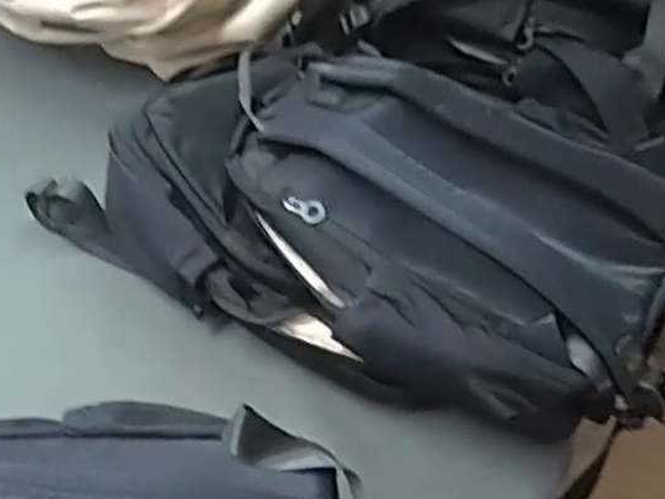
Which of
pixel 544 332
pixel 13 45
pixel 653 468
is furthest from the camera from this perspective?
pixel 653 468

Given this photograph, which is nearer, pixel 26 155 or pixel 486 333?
pixel 486 333

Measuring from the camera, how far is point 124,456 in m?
0.437

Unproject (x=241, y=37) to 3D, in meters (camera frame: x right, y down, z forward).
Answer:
(-0.113, -0.258, 0.953)

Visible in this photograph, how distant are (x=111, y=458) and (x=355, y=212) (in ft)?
0.947

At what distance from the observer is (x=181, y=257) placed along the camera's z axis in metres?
0.611

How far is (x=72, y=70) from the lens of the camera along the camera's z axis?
3.242 feet

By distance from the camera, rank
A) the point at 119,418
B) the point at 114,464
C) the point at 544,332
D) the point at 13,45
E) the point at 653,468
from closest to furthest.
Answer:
the point at 114,464, the point at 119,418, the point at 544,332, the point at 13,45, the point at 653,468

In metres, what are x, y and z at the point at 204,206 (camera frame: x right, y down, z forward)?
(-0.111, -0.037, 0.658)

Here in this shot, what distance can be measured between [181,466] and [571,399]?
29.3 cm

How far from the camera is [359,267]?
595 mm

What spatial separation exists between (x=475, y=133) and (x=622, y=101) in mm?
182

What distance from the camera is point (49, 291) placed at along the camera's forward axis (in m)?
0.671

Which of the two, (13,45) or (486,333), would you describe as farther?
(13,45)

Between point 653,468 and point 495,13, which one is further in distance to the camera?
point 653,468

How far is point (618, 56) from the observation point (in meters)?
0.823

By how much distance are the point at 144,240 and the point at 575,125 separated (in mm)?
435

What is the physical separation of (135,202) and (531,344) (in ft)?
1.091

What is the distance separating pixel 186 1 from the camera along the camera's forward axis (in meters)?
0.853

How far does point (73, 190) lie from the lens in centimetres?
71.4

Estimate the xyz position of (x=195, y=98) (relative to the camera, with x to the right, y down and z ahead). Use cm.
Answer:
(-12.7, -13.9, 71.0)

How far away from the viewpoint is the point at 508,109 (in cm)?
78.3

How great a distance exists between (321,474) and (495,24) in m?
0.545
